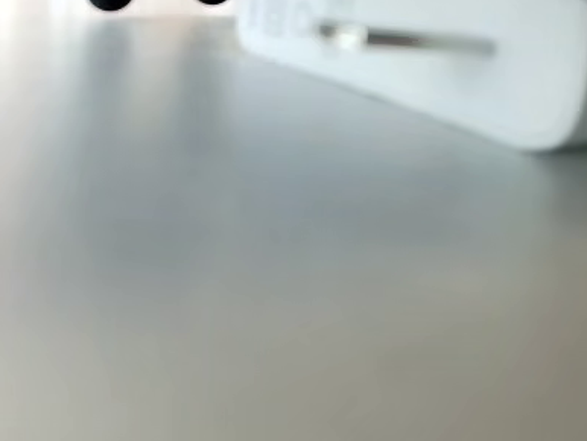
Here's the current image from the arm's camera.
depth from camera for the charger at pixel (440, 19)
Somewhere near 6.2 cm.

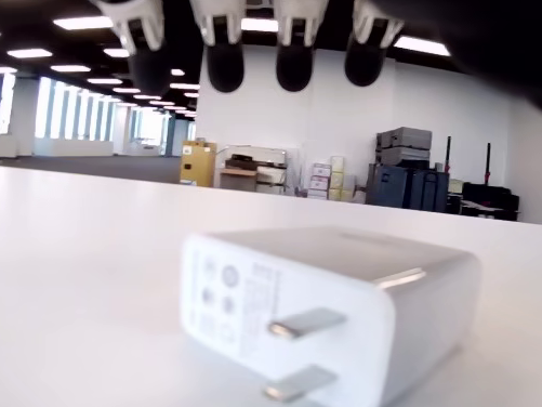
depth from camera for the white charger at pixel (336, 313)
Somewhere near 8.1 cm.

